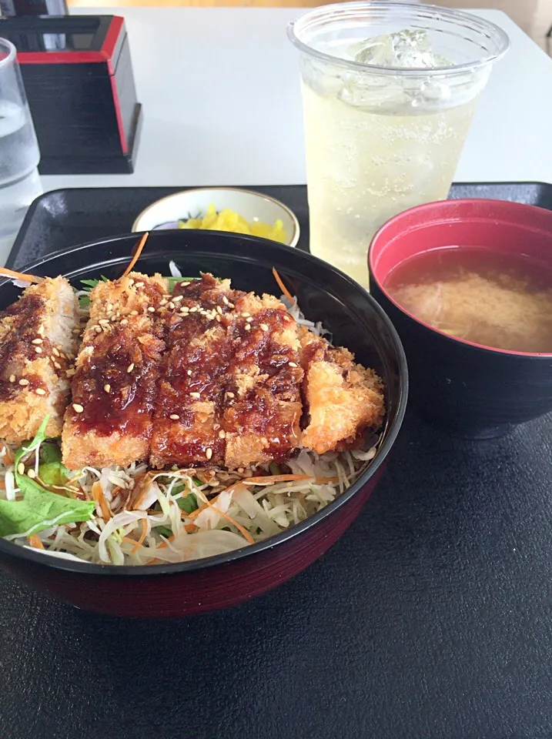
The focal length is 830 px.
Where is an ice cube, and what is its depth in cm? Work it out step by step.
Location: (399, 51)
Edges: (351, 49), (451, 62)
Apparent size = √((451 - 351)² + (62 - 49)²) = 101 px
True size ≈ 4.5 cm
Depth = focal length · true size / apparent size = 830 · 4.5 / 101 = 37.0 cm
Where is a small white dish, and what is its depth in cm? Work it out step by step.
Location: (220, 201)
Edges: (145, 208), (292, 212)
Apparent size = √((292 - 145)² + (212 - 208)²) = 147 px
True size ≈ 7.9 cm
Depth = focal length · true size / apparent size = 830 · 7.9 / 147 = 44.6 cm
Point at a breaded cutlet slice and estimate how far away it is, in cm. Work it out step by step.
Location: (117, 374)
Edges: (97, 466), (138, 272)
Apparent size = √((138 - 97)² + (466 - 272)²) = 198 px
True size ≈ 7.7 cm
Depth = focal length · true size / apparent size = 830 · 7.7 / 198 = 32.3 cm
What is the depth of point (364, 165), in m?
0.387
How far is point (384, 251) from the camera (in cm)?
35.5
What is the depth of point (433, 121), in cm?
37.1
